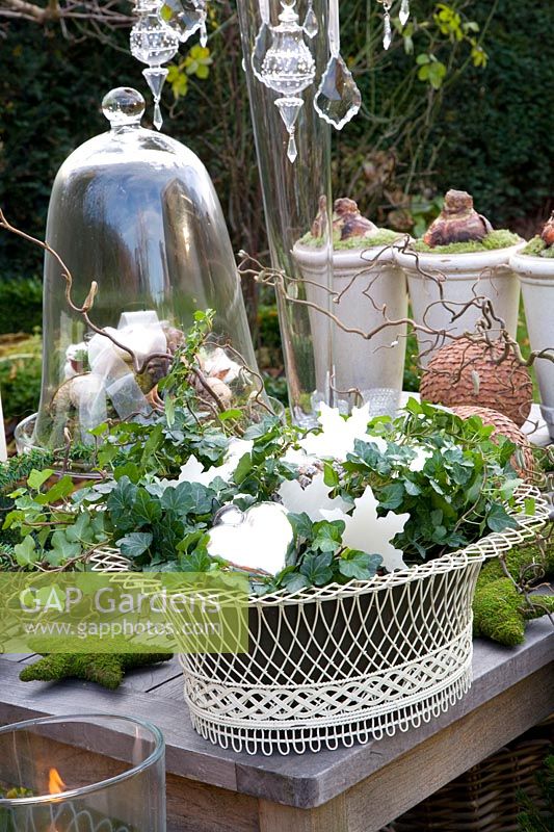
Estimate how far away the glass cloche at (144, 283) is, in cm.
236.4
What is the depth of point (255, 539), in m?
1.707
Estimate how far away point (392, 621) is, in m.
1.722
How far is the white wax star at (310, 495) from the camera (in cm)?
177.4
